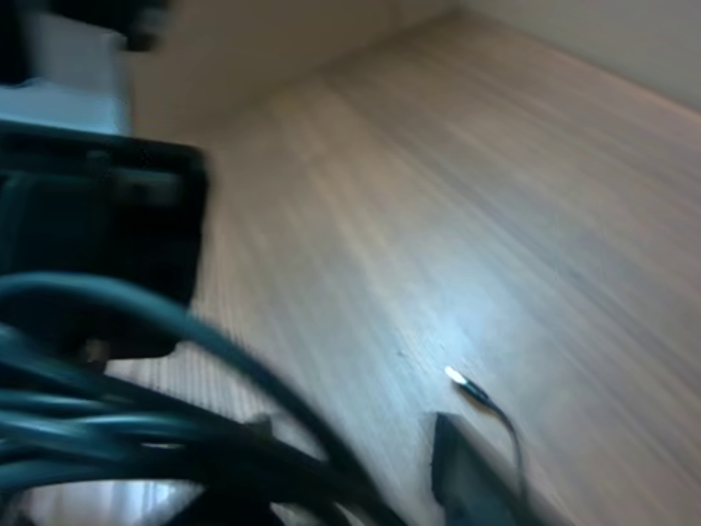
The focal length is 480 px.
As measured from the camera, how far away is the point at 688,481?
27.0cm

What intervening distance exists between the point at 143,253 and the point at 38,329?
0.157 ft

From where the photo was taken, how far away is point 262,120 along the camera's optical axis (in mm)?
732

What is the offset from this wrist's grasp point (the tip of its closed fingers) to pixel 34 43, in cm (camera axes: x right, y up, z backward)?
(-6.6, 7.9, -0.1)

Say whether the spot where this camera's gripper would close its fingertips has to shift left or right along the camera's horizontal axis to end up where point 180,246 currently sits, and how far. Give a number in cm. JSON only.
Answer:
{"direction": "left", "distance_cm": 5.4}

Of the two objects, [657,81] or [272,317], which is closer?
[272,317]

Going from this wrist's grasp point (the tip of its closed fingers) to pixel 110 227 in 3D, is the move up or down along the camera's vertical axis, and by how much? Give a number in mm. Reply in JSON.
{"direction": "up", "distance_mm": 43}

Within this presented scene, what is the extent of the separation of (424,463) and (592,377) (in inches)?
5.19

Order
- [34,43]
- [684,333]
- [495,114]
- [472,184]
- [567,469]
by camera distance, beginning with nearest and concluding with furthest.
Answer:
[34,43], [567,469], [684,333], [472,184], [495,114]

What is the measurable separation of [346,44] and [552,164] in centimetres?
45.4

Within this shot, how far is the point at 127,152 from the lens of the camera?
0.13 meters

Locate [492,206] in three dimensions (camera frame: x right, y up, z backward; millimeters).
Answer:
(141, 56, -465)

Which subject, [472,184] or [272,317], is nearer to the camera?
[272,317]

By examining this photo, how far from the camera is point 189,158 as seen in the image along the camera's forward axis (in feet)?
0.45

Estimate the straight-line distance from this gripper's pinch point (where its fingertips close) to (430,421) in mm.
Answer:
264

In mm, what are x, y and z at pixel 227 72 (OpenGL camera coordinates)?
(-194, 301, -748)

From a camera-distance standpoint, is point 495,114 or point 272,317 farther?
point 495,114

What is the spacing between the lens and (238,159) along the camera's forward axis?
672 millimetres

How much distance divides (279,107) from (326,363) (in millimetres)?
486

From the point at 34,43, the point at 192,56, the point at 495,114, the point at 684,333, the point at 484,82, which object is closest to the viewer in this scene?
the point at 34,43

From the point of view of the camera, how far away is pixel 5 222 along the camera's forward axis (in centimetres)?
10.1

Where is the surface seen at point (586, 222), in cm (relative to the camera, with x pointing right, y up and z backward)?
(21.2, 3.6, -41.8)

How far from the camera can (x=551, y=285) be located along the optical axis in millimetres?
385

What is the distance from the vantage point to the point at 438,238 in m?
0.46

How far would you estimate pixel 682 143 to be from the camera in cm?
44.6

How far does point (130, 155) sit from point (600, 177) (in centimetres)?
44.2

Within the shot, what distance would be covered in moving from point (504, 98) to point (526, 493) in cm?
46.2
